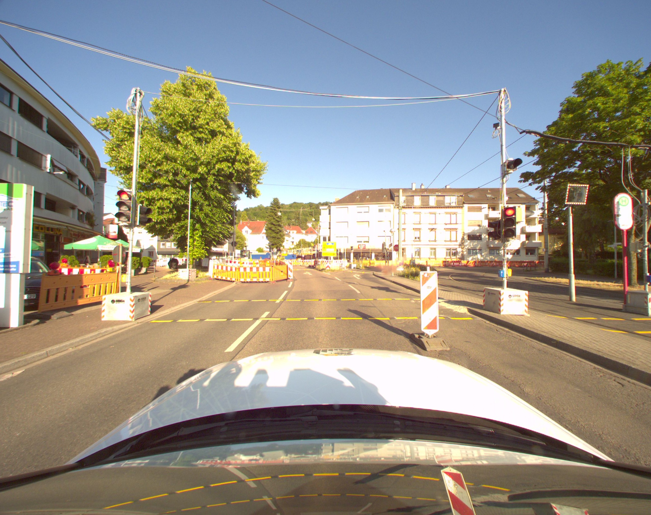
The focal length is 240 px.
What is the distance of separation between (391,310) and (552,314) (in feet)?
15.1

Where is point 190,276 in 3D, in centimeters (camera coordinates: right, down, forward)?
(-839, 122, 1468)

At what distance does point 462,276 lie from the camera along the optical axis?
844 inches

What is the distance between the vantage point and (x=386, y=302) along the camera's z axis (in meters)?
8.15

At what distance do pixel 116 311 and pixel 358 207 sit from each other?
150ft

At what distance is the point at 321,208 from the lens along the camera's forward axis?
5116 centimetres

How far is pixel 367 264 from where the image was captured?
139 feet

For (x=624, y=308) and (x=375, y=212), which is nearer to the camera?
(x=624, y=308)

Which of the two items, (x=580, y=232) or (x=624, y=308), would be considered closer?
(x=624, y=308)

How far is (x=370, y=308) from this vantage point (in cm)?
717

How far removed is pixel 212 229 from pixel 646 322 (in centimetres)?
2006

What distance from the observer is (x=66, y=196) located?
19440 millimetres

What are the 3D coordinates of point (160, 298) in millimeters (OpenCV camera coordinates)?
(-6511, 1607, 9377)

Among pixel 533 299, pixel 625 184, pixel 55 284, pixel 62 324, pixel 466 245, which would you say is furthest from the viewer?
pixel 466 245

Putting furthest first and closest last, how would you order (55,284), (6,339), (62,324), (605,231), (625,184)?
(605,231), (625,184), (55,284), (62,324), (6,339)

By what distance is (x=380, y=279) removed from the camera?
680 inches

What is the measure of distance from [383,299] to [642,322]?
21.3 feet

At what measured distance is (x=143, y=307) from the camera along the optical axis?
6.51 meters

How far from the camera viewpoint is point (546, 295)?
1076 cm

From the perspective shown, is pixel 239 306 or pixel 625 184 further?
pixel 625 184

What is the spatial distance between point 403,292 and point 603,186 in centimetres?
1264

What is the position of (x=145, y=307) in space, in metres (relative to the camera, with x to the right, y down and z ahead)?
(-4.96, 1.36, 6.55)

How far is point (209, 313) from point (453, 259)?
158ft
